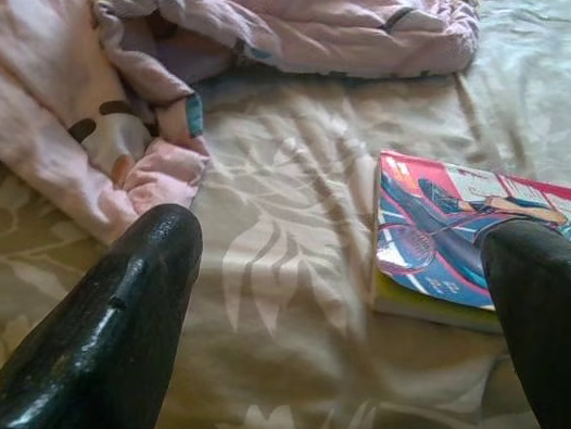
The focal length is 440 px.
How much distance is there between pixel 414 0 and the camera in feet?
1.78

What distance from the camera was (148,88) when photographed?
0.33m

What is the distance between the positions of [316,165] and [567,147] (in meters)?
0.26

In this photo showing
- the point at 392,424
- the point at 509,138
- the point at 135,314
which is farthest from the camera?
the point at 509,138

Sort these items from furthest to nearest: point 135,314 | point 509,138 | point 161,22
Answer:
point 509,138, point 161,22, point 135,314

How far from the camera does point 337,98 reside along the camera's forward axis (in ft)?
1.39

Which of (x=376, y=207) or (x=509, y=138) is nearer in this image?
(x=376, y=207)

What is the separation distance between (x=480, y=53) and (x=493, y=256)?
0.52 meters

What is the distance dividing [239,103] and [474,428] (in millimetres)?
311

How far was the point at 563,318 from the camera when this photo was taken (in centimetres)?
6.8

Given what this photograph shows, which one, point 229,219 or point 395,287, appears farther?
point 229,219

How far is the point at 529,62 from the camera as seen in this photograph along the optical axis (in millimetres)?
529

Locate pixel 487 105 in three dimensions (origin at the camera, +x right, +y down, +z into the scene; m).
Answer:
(0.211, -0.113, 0.444)

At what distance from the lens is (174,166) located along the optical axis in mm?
313

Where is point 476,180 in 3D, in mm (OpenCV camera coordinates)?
(155, -27, 349)

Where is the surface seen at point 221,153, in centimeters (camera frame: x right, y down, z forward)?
(-5.0, -4.8, 35.2)

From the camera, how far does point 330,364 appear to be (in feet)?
0.84

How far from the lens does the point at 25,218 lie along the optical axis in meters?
0.29

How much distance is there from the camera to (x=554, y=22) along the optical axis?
63.5 cm

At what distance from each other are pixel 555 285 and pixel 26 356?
0.262 feet

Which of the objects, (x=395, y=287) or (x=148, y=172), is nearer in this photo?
(x=395, y=287)

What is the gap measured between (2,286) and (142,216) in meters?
0.22

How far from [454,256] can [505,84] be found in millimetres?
295
